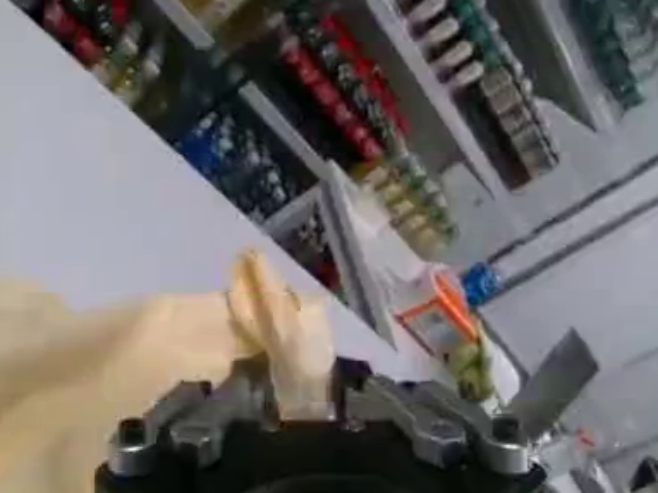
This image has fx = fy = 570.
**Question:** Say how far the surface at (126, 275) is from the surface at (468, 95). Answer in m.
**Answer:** 1.37

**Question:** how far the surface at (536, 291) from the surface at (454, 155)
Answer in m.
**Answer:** 1.41

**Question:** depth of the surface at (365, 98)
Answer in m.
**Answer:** 1.46

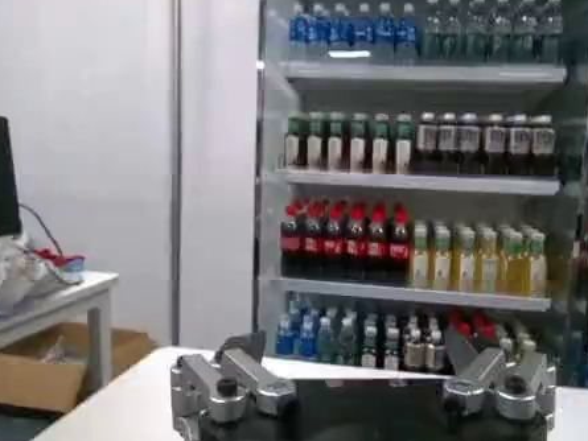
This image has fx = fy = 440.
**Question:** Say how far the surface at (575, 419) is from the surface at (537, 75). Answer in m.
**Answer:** 1.12

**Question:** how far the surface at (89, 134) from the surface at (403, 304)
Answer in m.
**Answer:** 1.77

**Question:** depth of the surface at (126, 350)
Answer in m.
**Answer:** 2.04

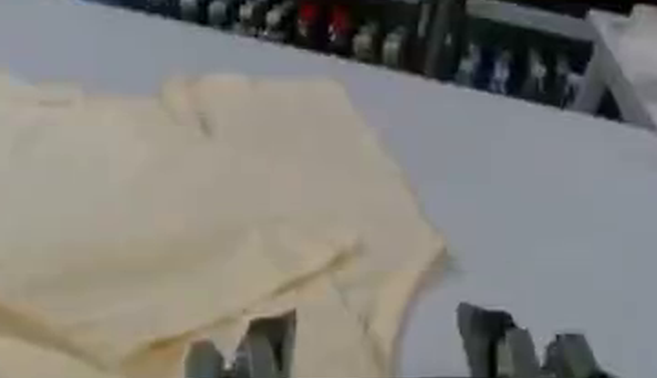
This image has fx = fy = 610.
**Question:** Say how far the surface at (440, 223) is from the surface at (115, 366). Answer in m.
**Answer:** 0.23

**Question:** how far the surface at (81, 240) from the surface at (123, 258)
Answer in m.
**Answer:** 0.03

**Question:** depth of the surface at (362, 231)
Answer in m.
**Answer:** 0.41

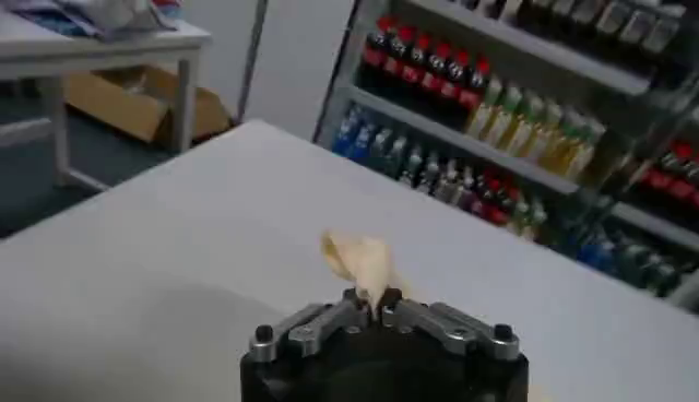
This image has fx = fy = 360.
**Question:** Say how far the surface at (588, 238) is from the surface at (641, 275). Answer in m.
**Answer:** 0.23

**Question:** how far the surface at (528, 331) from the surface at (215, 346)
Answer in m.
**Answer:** 0.33

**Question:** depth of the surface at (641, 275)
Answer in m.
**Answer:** 1.32

